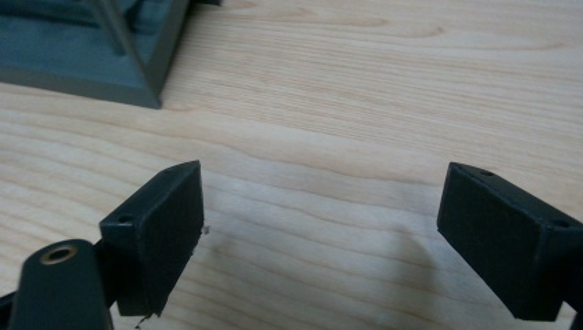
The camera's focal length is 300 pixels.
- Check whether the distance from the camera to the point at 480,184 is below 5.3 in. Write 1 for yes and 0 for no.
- 1
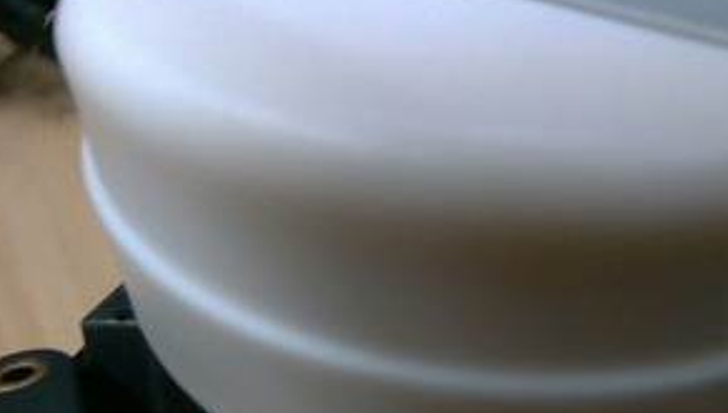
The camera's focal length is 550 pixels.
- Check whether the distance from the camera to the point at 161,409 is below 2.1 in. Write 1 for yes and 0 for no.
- 0
